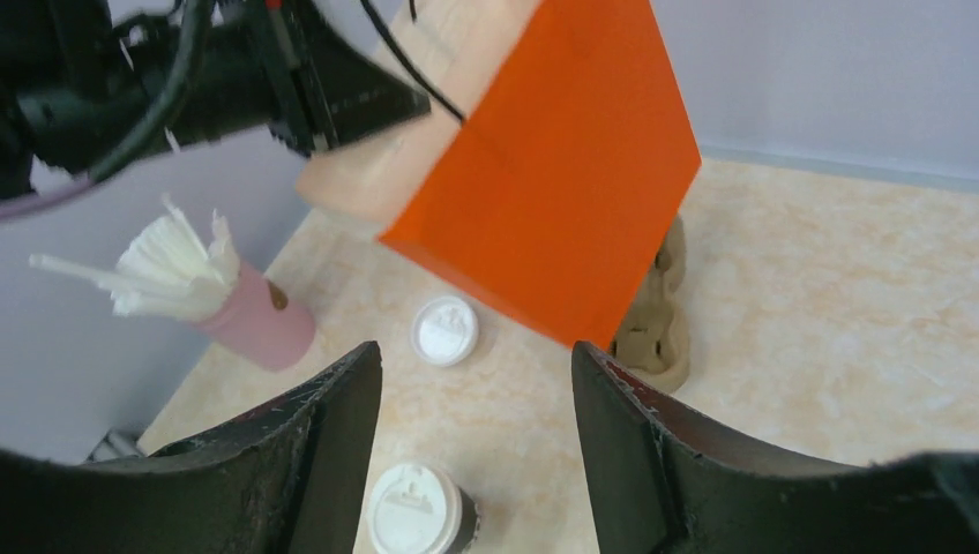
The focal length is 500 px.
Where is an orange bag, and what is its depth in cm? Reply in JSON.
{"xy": [535, 219], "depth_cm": 32.6}
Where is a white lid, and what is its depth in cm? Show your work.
Location: (447, 326)
Endpoints: (420, 356), (469, 307)
Apparent span = sqrt((469 - 420)**2 + (356 - 307)**2) = 69 px
Real span ~ 8.9 cm
Distance = focal length * real span / apparent span = 500 * 8.9 / 69 = 64.5 cm
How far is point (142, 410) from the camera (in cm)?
79.9
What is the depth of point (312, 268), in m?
0.814
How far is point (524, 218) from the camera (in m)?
0.319
